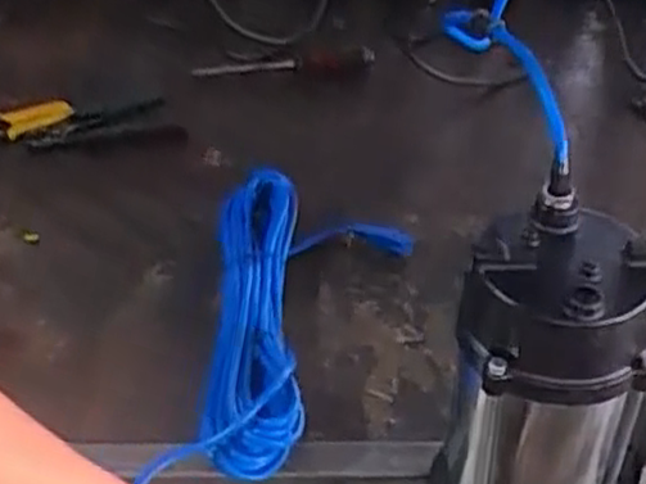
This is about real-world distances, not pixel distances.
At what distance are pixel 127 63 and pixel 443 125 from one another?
44.3 cm

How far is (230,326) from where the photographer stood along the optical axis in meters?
0.80

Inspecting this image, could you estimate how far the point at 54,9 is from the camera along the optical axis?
4.549ft

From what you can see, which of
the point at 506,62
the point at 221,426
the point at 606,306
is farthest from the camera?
the point at 506,62

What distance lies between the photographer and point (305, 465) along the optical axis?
0.73 metres

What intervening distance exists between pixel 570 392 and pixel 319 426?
0.30 m

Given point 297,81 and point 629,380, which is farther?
point 297,81

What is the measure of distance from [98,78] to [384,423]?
0.74 meters

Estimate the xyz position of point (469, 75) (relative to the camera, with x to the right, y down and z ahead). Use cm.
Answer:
(19.7, -22.3, 120.4)

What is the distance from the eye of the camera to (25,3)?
4.531ft

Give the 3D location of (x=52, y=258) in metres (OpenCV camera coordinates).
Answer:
(-0.272, 0.018, 0.934)

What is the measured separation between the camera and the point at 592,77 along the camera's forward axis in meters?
1.24

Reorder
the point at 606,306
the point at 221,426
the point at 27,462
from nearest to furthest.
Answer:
the point at 27,462
the point at 606,306
the point at 221,426

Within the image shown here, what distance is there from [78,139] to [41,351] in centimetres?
32.4

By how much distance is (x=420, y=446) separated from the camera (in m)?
0.73

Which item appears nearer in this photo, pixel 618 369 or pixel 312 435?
pixel 618 369

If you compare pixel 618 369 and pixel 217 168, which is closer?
pixel 618 369

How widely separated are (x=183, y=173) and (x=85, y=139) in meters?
0.15

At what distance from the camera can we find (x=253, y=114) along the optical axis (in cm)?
116.4

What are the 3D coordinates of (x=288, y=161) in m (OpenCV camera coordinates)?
(-0.041, -0.098, 1.106)

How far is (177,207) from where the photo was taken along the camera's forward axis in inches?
39.31

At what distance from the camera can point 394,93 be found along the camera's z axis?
3.880 ft

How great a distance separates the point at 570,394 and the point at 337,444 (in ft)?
0.90
